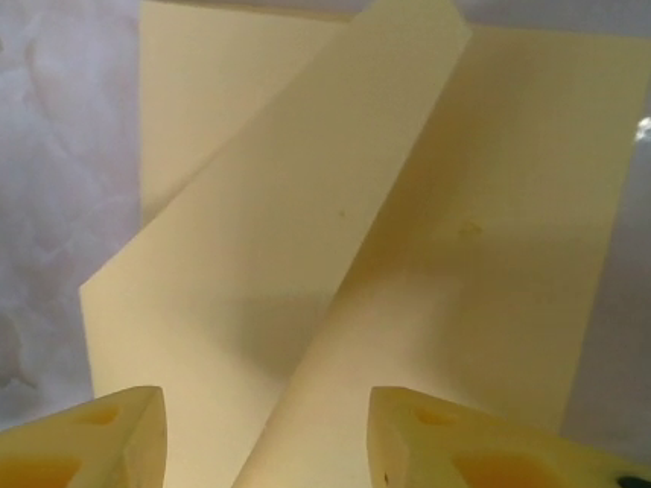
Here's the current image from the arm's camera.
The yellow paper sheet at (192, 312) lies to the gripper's left.
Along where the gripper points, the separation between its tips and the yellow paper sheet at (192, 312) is 0.04 meters.
